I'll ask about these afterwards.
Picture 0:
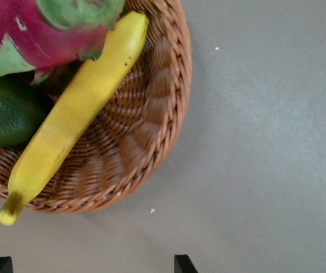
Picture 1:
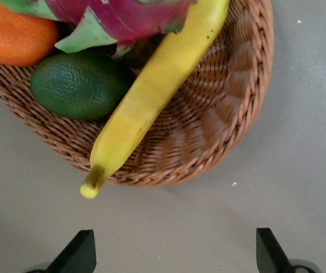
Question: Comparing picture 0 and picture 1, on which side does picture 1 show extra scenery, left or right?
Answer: Left

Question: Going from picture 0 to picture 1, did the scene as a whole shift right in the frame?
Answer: Yes

